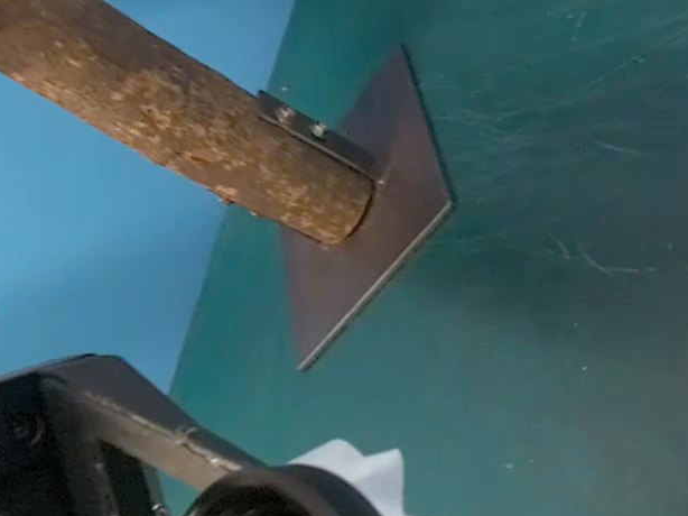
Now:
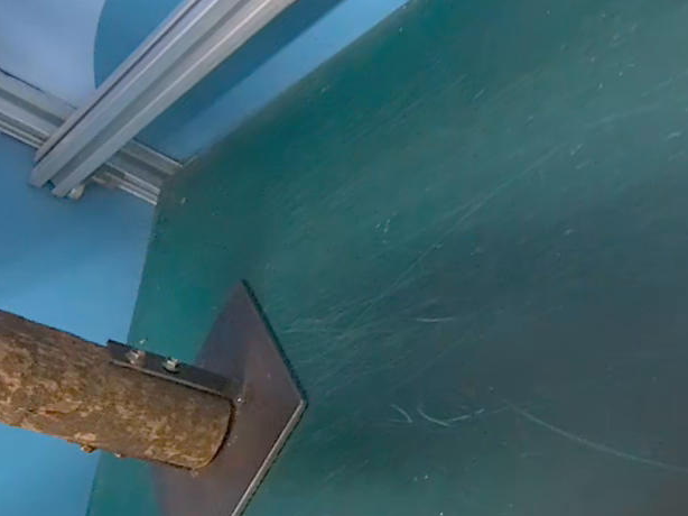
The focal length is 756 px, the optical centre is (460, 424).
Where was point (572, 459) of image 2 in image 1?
out of view
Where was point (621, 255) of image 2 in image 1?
out of view
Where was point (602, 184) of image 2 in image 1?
out of view
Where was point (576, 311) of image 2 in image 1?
out of view
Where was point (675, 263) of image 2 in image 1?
out of view
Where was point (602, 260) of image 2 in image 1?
out of view
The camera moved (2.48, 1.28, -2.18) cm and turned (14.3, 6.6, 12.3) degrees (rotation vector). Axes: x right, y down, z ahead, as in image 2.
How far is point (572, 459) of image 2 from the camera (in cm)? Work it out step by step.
Same point in image 1: out of view, so can't triangulate
Depth by eye ≈ 27.2 cm
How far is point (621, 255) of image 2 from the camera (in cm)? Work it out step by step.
Same point in image 1: out of view, so can't triangulate
Depth by eye ≈ 28.1 cm
